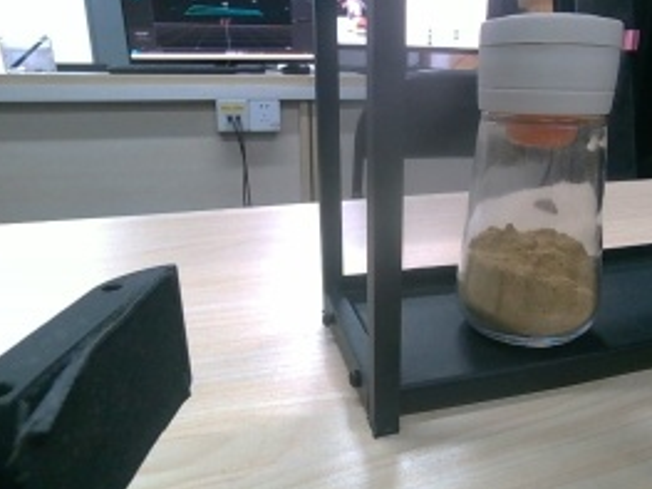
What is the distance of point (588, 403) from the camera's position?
9.59 inches

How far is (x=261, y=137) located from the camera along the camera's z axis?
65.42 inches

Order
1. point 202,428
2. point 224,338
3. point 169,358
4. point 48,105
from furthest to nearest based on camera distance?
point 48,105 > point 224,338 > point 202,428 > point 169,358

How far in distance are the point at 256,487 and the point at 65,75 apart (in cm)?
150.5

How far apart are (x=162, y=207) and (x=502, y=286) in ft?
4.911

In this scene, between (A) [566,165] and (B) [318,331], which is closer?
(A) [566,165]

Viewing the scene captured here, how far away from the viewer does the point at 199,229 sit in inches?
21.93

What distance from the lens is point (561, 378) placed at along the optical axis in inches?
10.08

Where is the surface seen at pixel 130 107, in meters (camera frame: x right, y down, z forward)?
(-0.524, -0.371, 1.545)

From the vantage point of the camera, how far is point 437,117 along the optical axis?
1130mm

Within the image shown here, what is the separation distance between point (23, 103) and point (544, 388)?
1.568 m

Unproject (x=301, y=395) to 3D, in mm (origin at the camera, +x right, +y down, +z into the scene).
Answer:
(-11, 74, 267)

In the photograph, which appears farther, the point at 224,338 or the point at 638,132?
the point at 638,132

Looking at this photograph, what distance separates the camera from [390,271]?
0.208m

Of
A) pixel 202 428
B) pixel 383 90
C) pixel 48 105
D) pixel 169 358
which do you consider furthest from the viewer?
pixel 48 105

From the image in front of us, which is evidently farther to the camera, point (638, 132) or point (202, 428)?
point (638, 132)

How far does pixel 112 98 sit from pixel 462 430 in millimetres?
1495

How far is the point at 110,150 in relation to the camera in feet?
5.136

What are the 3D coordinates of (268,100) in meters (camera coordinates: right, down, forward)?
(-0.161, -0.424, 1.629)

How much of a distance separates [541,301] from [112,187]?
151.8 centimetres

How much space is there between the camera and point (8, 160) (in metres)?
1.514

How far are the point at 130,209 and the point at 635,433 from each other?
5.182 feet

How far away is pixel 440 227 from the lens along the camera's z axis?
1.779 ft
